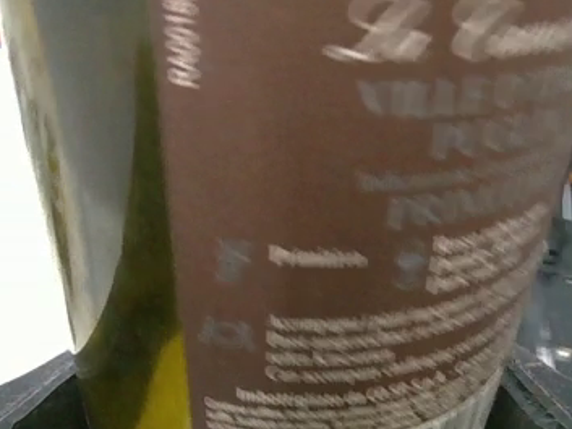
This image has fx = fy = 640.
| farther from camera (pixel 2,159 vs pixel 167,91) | Pixel 2,159. |
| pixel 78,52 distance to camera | 0.066 metres. |
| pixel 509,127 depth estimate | 0.065 metres. |
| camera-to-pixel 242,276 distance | 0.068 metres. |
